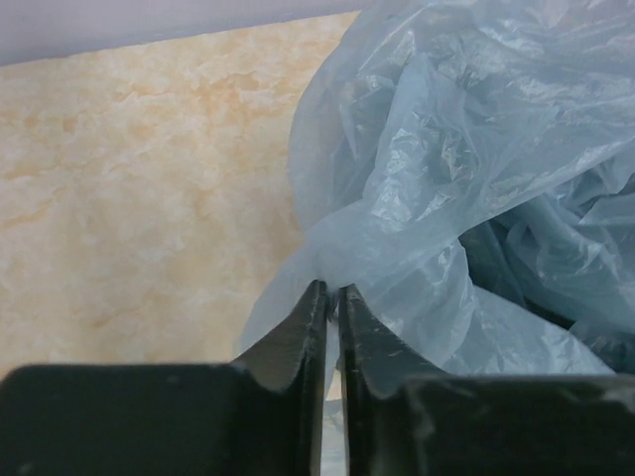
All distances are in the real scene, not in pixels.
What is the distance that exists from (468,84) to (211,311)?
334 mm

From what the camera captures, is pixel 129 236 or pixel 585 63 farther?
pixel 129 236

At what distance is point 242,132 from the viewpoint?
50.4 centimetres

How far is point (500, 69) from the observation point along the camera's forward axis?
7.41 inches

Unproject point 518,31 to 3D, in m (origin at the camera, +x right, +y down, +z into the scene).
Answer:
(0.092, -0.095, 0.192)

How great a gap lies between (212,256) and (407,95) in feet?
1.072

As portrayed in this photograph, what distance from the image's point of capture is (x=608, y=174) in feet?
0.712

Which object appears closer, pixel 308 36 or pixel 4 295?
pixel 4 295

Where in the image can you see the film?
(500, 149)

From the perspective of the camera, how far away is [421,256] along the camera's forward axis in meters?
0.155

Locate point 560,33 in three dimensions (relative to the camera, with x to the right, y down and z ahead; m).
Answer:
(0.113, -0.096, 0.194)

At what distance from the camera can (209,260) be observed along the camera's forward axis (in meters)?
0.451

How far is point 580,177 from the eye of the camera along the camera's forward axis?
0.717ft

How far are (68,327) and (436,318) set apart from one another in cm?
37.6

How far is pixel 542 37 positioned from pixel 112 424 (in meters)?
0.226

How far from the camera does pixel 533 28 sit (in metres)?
0.193

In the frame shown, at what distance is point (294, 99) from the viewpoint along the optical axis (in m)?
0.530

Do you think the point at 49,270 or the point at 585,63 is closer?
the point at 585,63
